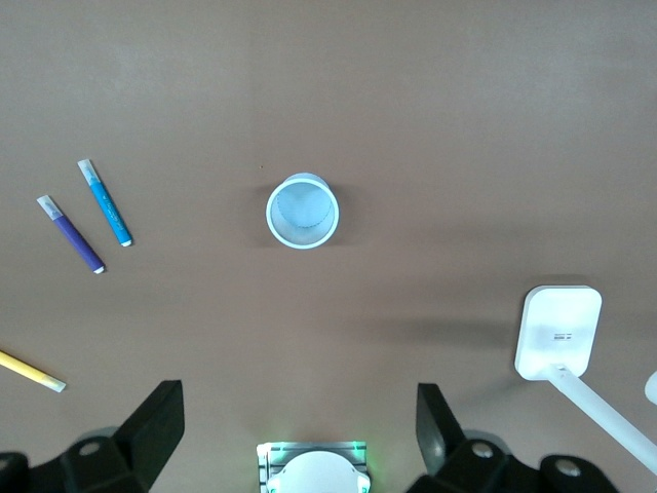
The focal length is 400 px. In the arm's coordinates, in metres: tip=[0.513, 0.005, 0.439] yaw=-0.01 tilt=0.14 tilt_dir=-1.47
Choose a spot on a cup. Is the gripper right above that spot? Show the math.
Cup: pixel (302, 205)
Going straight down, the gripper lands at: (315, 215)
Offset right in the picture ~ -0.018 m
Offset up in the picture ~ 0.014 m
Picture right, in the arm's axes = (cos(yaw), sin(yaw)) = (cos(-0.01), sin(-0.01)) = (1.000, -0.010)
Picture up, in the arm's axes = (-sin(yaw), cos(yaw)) = (0.010, 1.000)
Move = offset right * picture right + offset up * picture up = -0.018 * (1.000, -0.010) + 0.014 * (0.010, 1.000) = (-0.018, 0.014) m
Target = tip + move = (0.513, 0.005) + (-0.018, 0.014) = (0.495, 0.019) m
Length of the move = sqrt((-0.018)**2 + 0.014**2) = 0.023 m
Lined up (within 0.02 m)? 0.023 >= 0.02, so no
